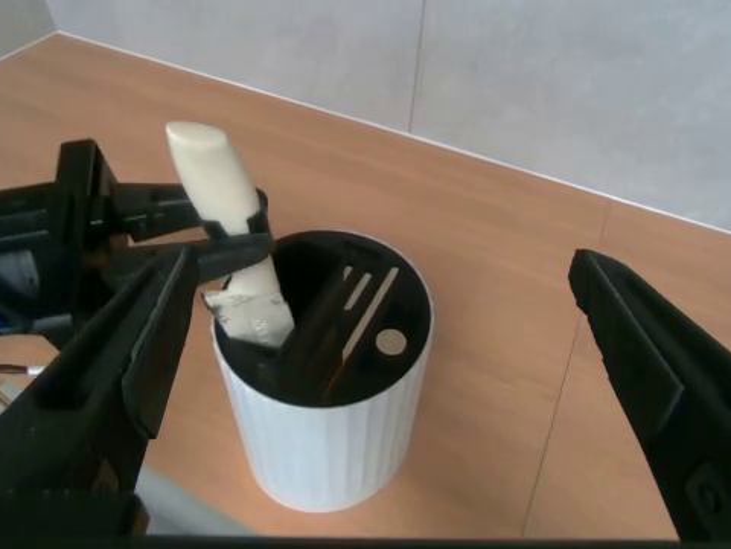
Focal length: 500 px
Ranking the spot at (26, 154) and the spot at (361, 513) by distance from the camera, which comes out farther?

The spot at (26, 154).

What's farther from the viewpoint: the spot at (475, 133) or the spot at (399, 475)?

The spot at (475, 133).

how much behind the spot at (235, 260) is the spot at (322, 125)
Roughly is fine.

52 centimeters.

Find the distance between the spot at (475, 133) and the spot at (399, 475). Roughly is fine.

47 centimeters.

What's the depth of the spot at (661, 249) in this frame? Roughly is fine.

64 centimeters.

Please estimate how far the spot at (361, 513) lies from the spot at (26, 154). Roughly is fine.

74 centimeters.

